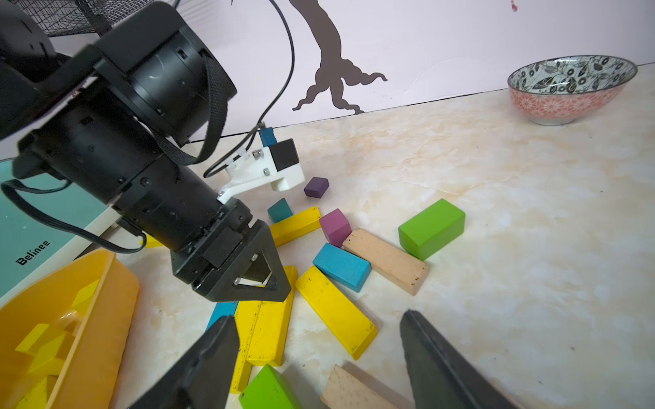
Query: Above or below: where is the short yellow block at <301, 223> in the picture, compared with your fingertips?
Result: Above
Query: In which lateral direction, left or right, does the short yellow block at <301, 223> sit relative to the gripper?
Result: Left
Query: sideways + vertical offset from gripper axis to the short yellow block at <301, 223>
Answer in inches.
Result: Left by 1.1 in, down by 3.3 in
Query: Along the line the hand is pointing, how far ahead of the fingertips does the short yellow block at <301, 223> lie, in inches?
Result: 8.1 in
